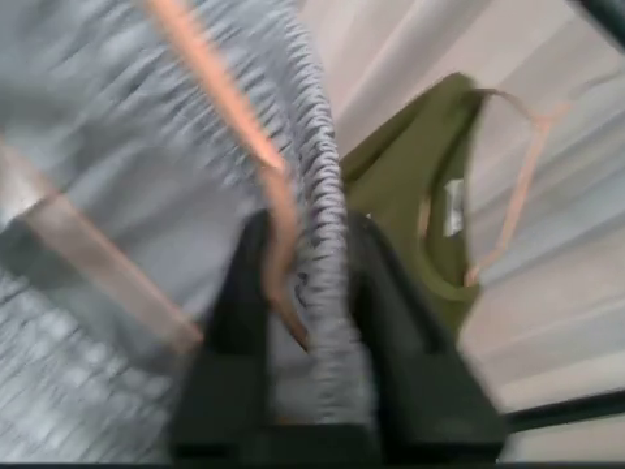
- Pick the nearer of the spot at (440, 61) and the spot at (568, 68).
- The spot at (568, 68).
- Is the camera closer to the spot at (557, 186) than to the spot at (597, 405)?
- No.
- What distance is the spot at (586, 57) from the camera at?
- 910 millimeters.
